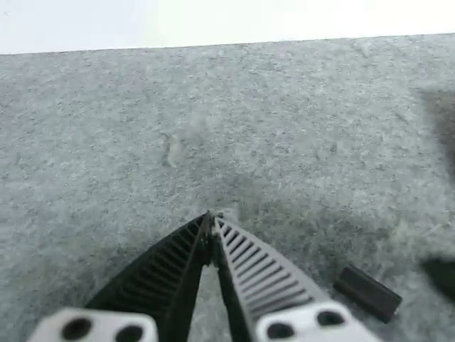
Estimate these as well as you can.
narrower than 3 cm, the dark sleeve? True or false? True.
